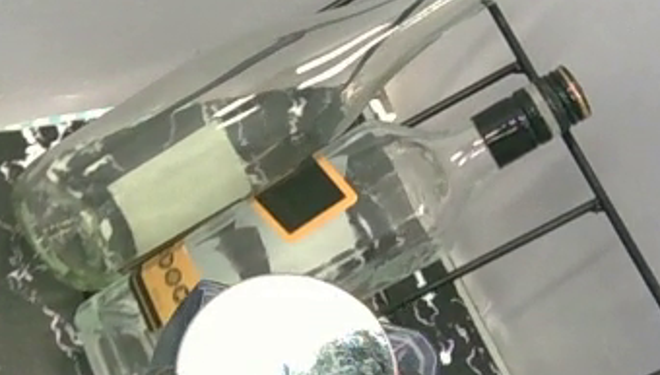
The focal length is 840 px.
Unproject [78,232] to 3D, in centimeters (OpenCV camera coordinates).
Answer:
(-13.7, 2.5, 45.2)

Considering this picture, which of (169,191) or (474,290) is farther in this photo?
(474,290)

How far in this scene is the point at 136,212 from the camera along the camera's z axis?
1.474 ft

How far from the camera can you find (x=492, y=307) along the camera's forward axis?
641 millimetres

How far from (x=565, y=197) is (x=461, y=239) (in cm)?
10.0

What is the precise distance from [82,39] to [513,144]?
270mm

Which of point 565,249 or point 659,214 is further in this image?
point 565,249

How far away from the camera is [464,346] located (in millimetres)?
584

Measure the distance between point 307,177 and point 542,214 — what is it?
0.789 feet

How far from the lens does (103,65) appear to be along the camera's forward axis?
1.789 feet

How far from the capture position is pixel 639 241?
521mm

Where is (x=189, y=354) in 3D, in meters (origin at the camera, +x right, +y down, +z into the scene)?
(-0.021, 0.025, 0.125)

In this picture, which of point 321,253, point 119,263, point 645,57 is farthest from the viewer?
point 645,57

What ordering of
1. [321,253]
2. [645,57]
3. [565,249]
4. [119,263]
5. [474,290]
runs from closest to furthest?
[321,253] → [119,263] → [645,57] → [565,249] → [474,290]

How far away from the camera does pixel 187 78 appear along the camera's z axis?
1.628ft

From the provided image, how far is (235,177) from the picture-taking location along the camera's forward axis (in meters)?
0.436

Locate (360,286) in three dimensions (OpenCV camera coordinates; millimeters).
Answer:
(15, 50, 418)

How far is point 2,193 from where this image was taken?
0.504 meters

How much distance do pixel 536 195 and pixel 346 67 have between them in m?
0.206

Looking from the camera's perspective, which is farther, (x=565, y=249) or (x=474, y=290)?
(x=474, y=290)

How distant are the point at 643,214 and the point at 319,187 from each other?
0.739ft

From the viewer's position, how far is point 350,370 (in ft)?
0.414

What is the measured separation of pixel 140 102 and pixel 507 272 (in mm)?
300
